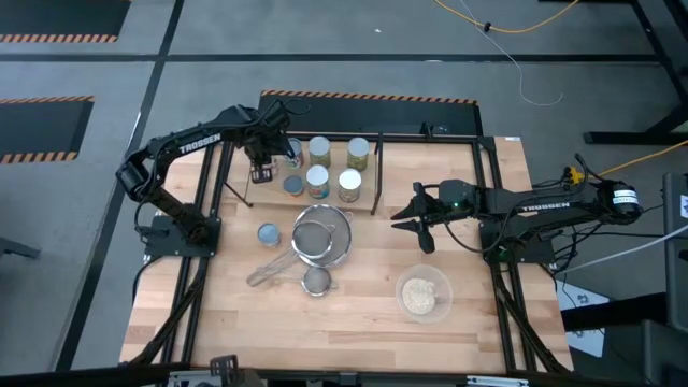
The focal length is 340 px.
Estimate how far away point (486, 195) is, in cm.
80.2
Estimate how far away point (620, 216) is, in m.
0.688
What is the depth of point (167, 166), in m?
0.701
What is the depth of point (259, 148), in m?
0.874
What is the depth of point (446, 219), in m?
0.843
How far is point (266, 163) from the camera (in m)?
0.958
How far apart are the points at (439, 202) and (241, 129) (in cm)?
50.0
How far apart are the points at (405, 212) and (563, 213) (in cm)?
36.9
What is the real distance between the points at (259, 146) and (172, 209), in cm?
25.7
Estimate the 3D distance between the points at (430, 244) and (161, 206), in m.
0.636
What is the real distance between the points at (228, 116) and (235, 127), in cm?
3.5
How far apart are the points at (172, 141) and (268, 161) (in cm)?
28.8
